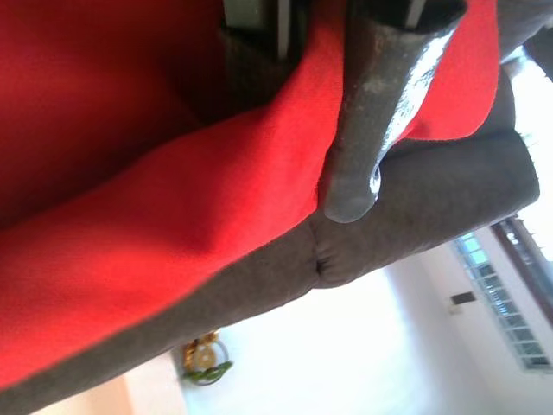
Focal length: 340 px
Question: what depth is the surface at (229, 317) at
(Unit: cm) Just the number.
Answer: 58.8

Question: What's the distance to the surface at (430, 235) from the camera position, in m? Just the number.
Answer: 0.728

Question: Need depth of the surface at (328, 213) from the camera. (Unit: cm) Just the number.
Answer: 8.0

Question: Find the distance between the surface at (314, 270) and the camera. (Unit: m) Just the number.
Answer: 0.656

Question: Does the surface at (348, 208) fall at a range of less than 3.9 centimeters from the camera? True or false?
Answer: False.

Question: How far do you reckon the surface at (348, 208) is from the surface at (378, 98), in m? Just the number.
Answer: 0.029

